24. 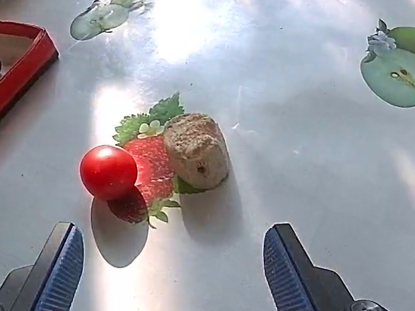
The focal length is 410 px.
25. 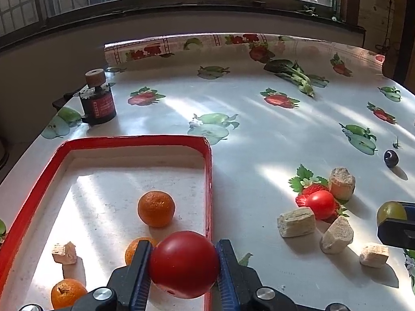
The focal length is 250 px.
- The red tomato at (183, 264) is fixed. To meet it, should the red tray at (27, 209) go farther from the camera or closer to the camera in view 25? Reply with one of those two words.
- closer
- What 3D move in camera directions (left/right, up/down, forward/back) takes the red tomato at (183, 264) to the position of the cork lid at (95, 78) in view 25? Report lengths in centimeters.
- left: 14.5 cm; up: 20.7 cm; forward: 26.6 cm
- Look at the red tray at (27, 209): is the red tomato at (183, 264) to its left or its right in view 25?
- right
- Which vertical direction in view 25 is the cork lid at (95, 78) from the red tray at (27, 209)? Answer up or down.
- up
